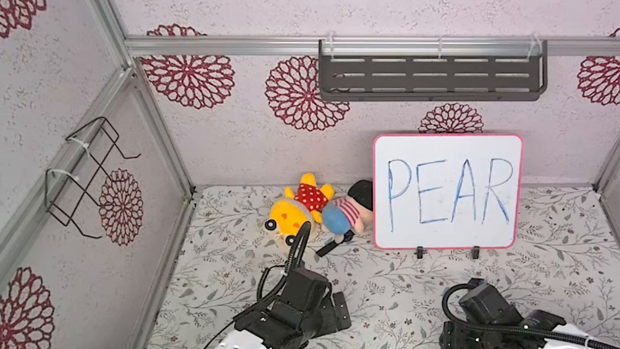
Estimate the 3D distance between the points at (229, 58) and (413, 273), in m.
0.649
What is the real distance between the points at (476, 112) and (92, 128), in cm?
84.4
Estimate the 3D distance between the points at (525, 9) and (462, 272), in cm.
58.9
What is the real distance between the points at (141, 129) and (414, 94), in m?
0.665
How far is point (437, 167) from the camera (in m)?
1.023
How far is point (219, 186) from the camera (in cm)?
126.4
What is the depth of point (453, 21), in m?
0.926
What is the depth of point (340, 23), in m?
0.926
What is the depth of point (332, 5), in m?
0.896
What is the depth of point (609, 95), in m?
1.069
